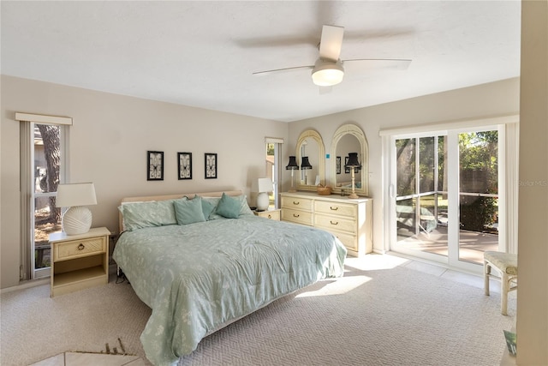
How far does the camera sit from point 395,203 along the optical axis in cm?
432

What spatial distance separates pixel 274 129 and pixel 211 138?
158 centimetres

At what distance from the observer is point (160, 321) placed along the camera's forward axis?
1.83 m

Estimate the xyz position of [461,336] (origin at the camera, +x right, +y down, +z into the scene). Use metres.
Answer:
(1.61, 1.32, 2.20)

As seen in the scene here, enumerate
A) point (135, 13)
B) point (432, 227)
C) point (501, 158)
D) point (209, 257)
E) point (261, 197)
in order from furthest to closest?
point (261, 197) > point (432, 227) > point (501, 158) > point (209, 257) > point (135, 13)

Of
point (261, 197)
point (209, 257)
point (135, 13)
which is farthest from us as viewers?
point (261, 197)

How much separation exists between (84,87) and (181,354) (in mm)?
3462

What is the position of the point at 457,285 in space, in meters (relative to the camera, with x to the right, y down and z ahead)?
(2.26, 1.27, 3.14)

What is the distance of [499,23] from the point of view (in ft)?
6.19

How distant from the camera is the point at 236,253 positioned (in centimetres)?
239

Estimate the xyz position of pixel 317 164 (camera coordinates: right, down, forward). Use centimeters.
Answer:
(91, -40, 537)

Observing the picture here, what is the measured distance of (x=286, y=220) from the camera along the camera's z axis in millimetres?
5340

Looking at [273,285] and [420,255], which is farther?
[420,255]

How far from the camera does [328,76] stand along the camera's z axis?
204 cm

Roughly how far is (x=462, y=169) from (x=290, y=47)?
302cm

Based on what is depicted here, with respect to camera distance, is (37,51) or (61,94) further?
(61,94)

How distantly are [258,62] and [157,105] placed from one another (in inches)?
87.8

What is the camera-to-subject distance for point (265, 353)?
200 cm

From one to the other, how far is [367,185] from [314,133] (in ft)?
5.13

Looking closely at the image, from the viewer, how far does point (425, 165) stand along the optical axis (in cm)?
399

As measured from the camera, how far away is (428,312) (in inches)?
101

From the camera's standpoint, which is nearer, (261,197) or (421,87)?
(421,87)

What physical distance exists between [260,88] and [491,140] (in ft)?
10.2
